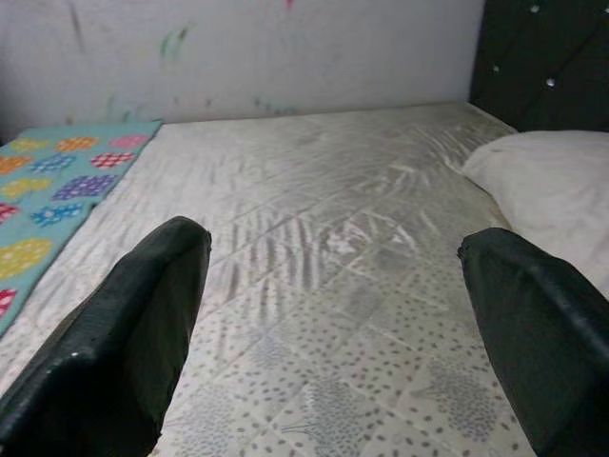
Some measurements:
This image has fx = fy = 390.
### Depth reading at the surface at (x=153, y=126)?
Maybe 1401mm.

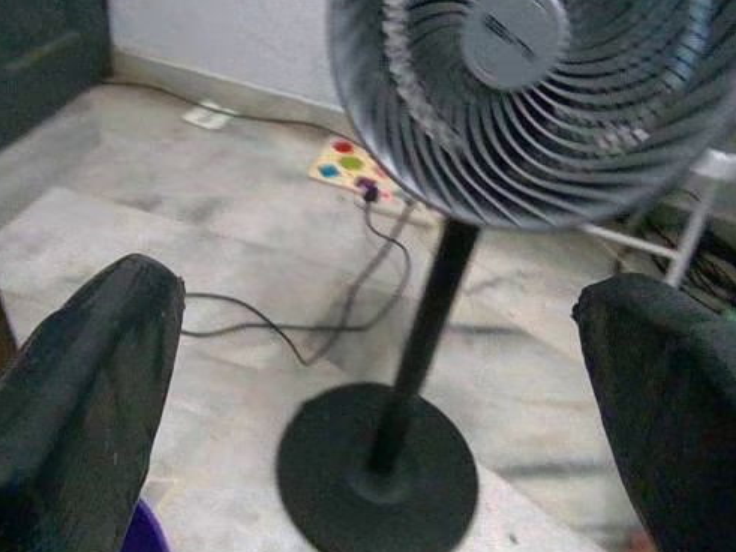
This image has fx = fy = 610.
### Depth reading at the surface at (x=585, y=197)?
Maybe 384mm.

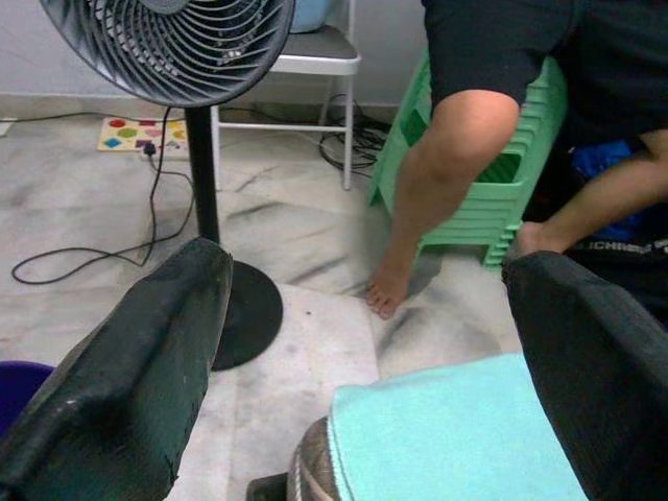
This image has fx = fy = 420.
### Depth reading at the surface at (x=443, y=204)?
Maybe 728mm.

